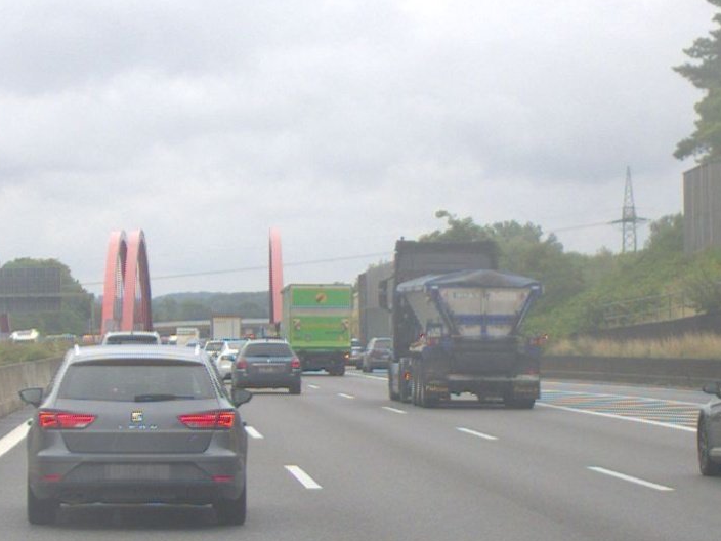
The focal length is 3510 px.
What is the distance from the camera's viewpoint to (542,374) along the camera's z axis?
73.9 m

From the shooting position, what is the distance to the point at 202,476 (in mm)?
24986

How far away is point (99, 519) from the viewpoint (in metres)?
28.1

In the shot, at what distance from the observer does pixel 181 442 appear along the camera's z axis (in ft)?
82.9

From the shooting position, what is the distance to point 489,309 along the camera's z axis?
7358cm

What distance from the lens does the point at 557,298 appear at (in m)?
73.7

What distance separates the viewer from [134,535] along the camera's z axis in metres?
25.8

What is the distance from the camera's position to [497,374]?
242 feet
